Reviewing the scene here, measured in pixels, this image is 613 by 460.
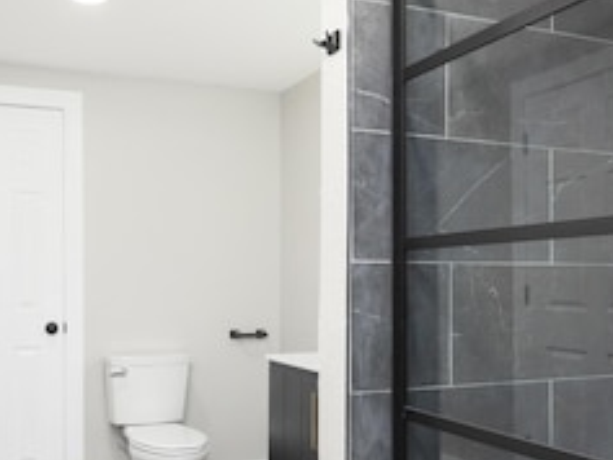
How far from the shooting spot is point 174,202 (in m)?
3.84

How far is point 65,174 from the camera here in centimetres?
357

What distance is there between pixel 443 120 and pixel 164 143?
2412 millimetres

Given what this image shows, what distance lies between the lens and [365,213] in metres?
1.70

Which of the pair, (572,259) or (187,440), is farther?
(187,440)

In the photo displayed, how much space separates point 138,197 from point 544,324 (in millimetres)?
2651

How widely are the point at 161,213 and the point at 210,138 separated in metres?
0.51

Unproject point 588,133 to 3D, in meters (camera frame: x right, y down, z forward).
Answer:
(0.56, -0.19, 1.53)

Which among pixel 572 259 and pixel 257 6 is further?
pixel 257 6

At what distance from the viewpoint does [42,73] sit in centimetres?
355

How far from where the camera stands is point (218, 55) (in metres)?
3.47

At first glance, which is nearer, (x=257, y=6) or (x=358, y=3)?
(x=358, y=3)

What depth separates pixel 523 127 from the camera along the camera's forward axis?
1619mm

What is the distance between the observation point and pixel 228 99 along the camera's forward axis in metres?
4.02

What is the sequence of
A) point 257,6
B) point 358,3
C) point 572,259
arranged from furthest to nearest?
1. point 257,6
2. point 358,3
3. point 572,259

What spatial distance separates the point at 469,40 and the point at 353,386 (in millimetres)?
815

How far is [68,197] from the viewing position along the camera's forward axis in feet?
11.7

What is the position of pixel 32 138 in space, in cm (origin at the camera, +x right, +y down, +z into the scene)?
(-141, -46, 351)

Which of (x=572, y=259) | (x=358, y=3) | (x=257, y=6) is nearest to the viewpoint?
(x=572, y=259)

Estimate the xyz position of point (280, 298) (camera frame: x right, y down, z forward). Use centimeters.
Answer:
(-17, 41, 407)

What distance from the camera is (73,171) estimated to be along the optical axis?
3585mm

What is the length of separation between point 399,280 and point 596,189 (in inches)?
18.4

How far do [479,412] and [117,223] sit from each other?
257cm
